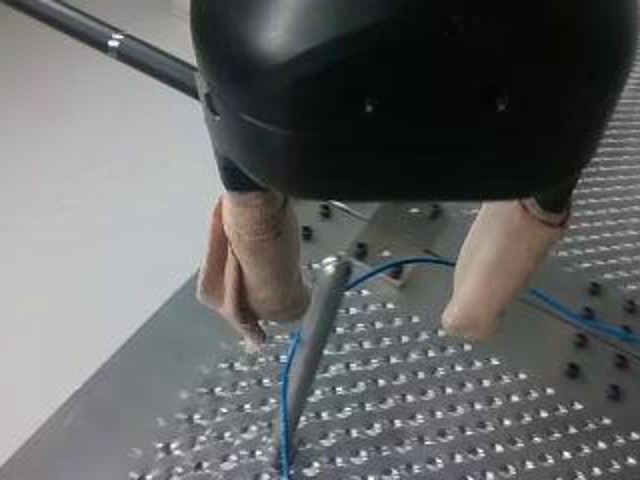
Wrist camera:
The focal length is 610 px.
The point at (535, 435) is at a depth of 37.0 centimetres.
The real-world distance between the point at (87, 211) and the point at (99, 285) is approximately 18.5 centimetres.
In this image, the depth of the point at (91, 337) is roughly 103.1 centimetres.
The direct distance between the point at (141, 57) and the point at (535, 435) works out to 51.0 centimetres.
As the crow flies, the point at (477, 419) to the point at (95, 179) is 109.2 centimetres.
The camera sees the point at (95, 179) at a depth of 127.9 centimetres.
